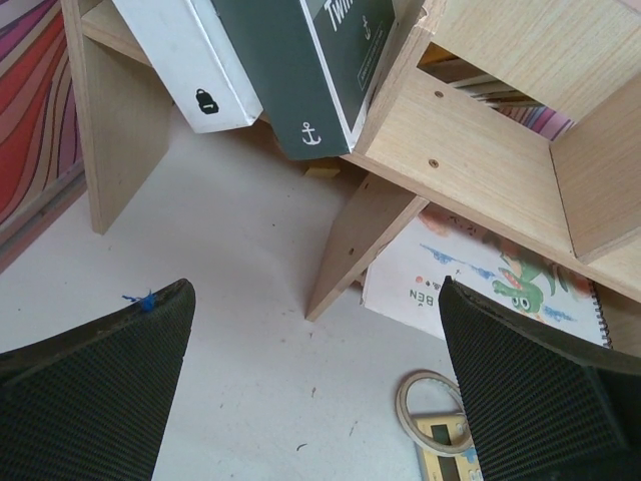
| the shelf board near (105, 27) offset from fingertips along pointing direction | 6.5 in |
| sideways move to the shelf board near (105, 27) | left 5.0 in |
